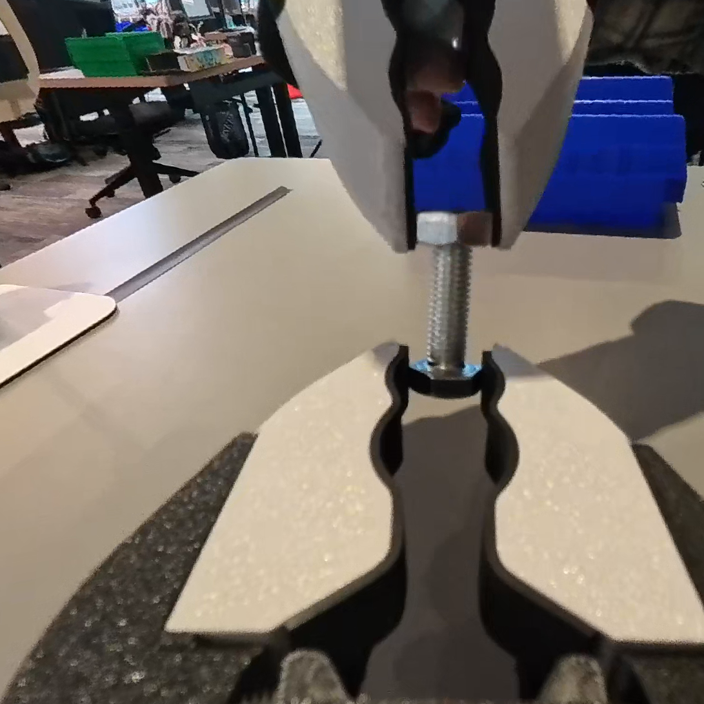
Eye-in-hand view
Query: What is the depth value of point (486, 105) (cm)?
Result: Roughly 12.3 cm.
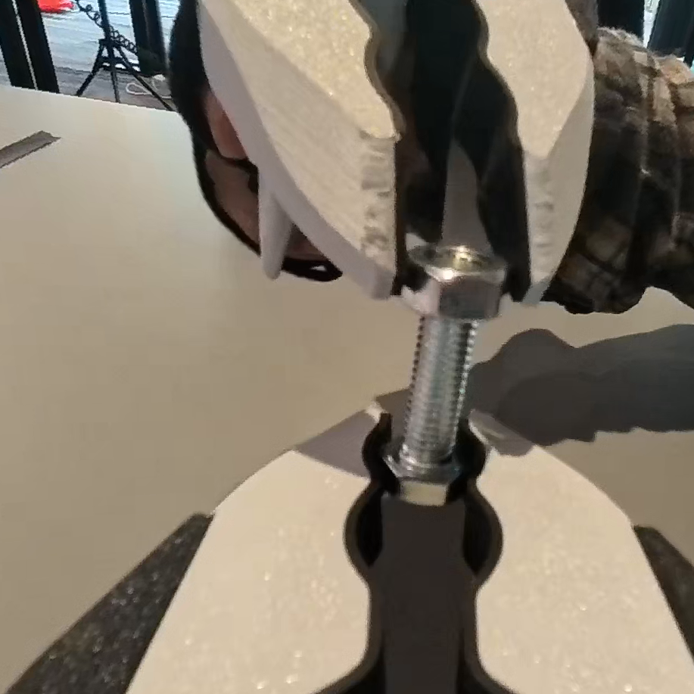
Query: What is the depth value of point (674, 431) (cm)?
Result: Roughly 31.1 cm.
